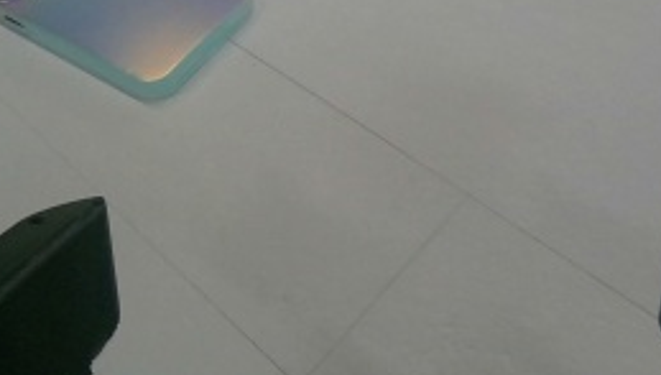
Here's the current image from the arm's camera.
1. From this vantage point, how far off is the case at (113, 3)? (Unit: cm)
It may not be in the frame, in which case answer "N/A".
27.3
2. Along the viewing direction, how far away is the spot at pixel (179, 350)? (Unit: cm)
19.1
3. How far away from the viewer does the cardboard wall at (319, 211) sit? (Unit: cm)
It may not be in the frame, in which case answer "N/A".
N/A
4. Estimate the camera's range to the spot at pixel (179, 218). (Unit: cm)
21.8
